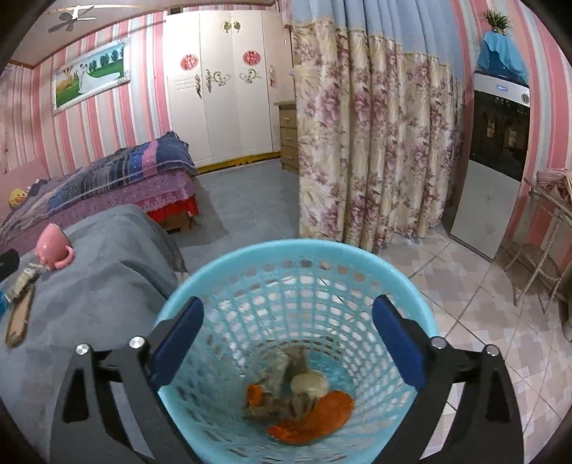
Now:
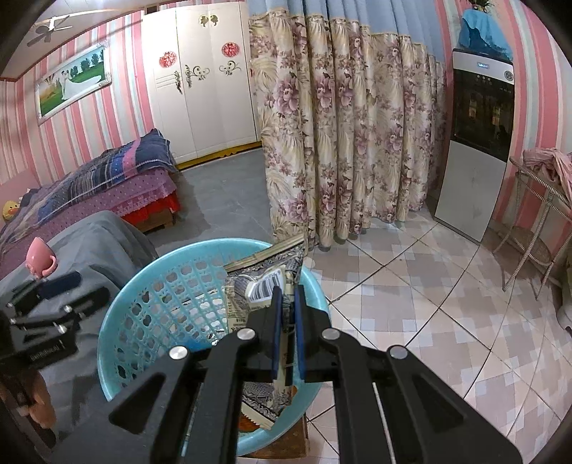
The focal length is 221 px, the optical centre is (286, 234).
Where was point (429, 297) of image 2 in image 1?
[448, 310]
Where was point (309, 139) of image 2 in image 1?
[345, 150]
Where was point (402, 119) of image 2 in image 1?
[428, 137]
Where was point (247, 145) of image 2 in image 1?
[263, 155]
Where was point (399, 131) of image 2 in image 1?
[425, 149]
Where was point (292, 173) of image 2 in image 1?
[329, 183]
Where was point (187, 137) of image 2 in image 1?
[203, 143]
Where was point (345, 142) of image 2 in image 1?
[377, 156]
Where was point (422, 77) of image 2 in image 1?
[446, 97]
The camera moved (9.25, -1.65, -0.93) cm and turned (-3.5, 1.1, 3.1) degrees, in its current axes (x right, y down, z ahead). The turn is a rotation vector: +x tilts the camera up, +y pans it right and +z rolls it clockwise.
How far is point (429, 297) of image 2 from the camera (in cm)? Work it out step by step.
Same point in image 1: (448, 310)
Lens distortion: too large to triangulate
Estimated depth ≈ 71.6 cm
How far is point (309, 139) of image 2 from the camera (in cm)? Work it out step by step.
Same point in image 1: (345, 150)
Lens distortion: too large to triangulate
Estimated depth ≈ 66.0 cm
